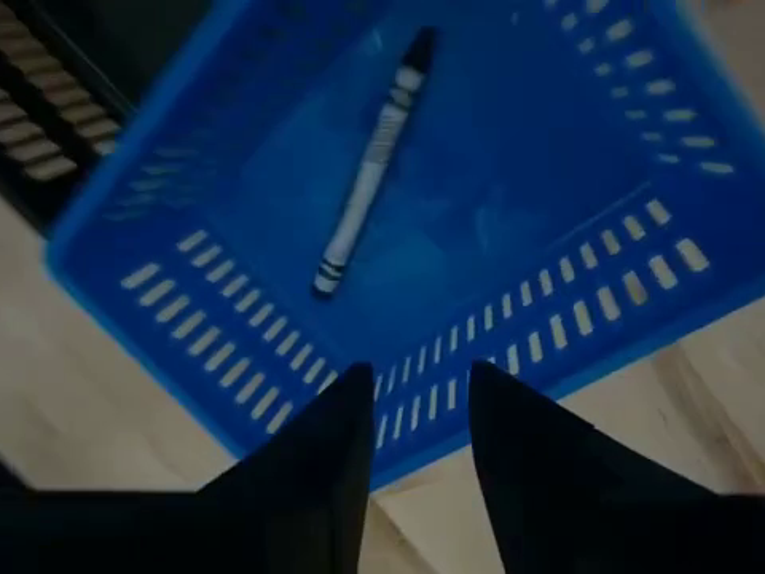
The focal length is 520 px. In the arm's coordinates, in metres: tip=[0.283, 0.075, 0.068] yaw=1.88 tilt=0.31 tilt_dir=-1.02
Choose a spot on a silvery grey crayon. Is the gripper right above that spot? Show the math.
Silvery grey crayon: at (370, 160)
Spot straight below the gripper: (470, 260)
Offset right in the picture ~ -0.032 m
Offset up in the picture ~ 0.032 m
Picture right, in the arm's axes = (cos(yaw), sin(yaw)) = (cos(1.88), sin(1.88)) = (-0.304, 0.953)
Picture up, in the arm's axes = (-sin(yaw), cos(yaw)) = (-0.953, -0.304)
Move = offset right * picture right + offset up * picture up = -0.032 * (-0.304, 0.953) + 0.032 * (-0.953, -0.304) = (-0.021, -0.040) m
New position = tip + move = (0.283, 0.075) + (-0.021, -0.040) = (0.262, 0.035) m
Length of the move = sqrt((-0.021)**2 + (-0.040)**2) = 0.045 m
Lined up (within 0.02 m)? 0.045 >= 0.02, so no
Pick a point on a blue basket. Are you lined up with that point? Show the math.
Blue basket: at (529, 190)
Spot straight below the gripper: (470, 260)
Offset right in the picture ~ 0.016 m
Offset up in the picture ~ 0.024 m
Picture right, in the arm's axes = (cos(yaw), sin(yaw)) = (cos(1.88), sin(1.88)) = (-0.304, 0.953)
Picture up, in the arm's axes = (-sin(yaw), cos(yaw)) = (-0.953, -0.304)
Move = offset right * picture right + offset up * picture up = 0.016 * (-0.304, 0.953) + 0.024 * (-0.953, -0.304) = (-0.028, 0.008) m
New position = tip + move = (0.283, 0.075) + (-0.028, 0.008) = (0.255, 0.083) m
Length of the move = sqrt((-0.028)**2 + 0.008**2) = 0.029 m
Lined up (within 0.02 m)? 0.029 >= 0.02, so no
